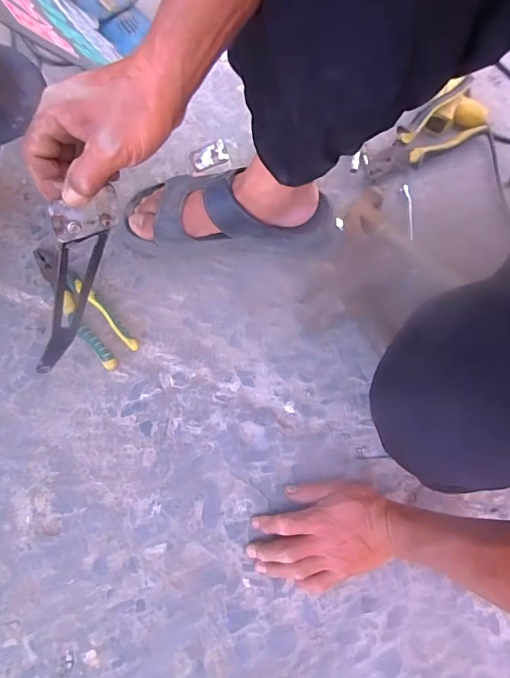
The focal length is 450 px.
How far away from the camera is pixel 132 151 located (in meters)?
0.32

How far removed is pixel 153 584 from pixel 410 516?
301 millimetres

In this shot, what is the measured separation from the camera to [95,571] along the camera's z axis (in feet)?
1.71

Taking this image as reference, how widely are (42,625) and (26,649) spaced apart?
0.03m

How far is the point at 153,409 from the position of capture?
57.6cm

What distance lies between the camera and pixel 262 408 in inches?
23.06

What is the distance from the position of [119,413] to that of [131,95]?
1.265 ft

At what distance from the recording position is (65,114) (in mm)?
317

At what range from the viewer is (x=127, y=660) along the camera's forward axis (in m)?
0.50

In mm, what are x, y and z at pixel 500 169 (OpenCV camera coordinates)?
(362, -249, 682)

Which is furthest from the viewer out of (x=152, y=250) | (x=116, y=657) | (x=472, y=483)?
(x=152, y=250)

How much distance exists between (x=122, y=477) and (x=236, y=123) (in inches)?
20.88

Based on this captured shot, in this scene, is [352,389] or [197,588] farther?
[352,389]

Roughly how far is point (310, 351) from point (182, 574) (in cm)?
31.5

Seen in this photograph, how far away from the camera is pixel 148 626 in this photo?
0.51 meters

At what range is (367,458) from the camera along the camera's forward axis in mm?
572

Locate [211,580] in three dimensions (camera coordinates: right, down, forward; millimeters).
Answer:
(-52, 285, 526)

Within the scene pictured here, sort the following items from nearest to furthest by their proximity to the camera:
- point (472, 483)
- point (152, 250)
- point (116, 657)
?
point (472, 483), point (116, 657), point (152, 250)

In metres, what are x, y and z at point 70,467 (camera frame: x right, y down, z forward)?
(-0.229, 0.159, 0.552)

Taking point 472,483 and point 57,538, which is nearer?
point 472,483

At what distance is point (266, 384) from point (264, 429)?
2.32 inches

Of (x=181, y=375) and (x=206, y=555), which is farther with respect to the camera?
(x=181, y=375)

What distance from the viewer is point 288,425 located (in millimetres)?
579
